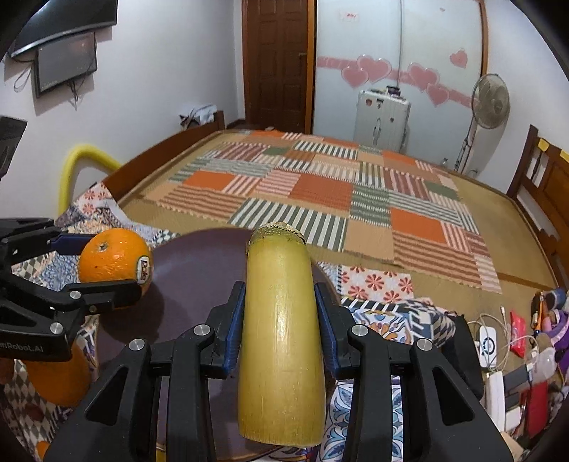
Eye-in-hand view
1. is the surface at (462, 225) more distant from the lens than the surface at (253, 412)
Answer in JSON.
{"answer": true}
2. Tell me whether the surface at (356, 61) is closer to the camera than the surface at (300, 141). Answer in JSON.
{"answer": false}
3. depth from camera for the surface at (102, 238)
Measure in millimeters. Answer in JSON.
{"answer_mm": 121}
